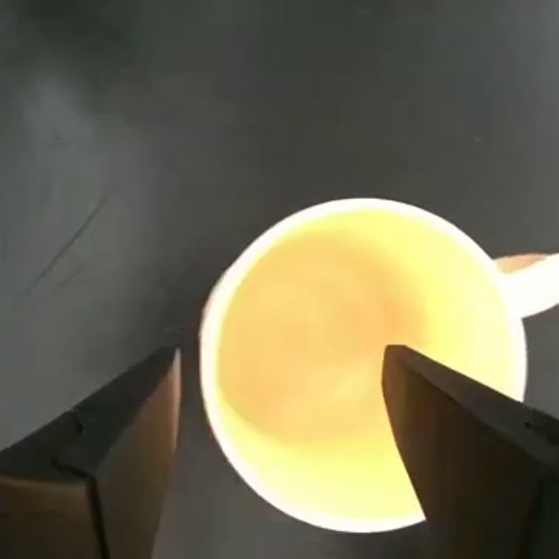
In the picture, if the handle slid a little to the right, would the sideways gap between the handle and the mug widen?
yes
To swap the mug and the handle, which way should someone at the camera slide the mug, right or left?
right
